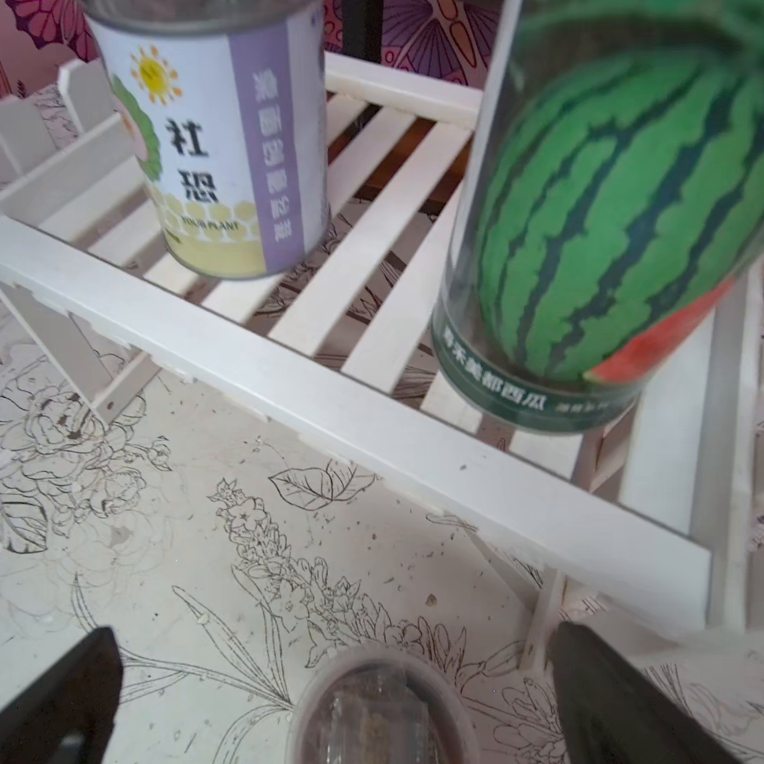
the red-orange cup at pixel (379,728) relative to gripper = 1.4 centimetres to the right / 9.0 centimetres down / 3.7 centimetres forward
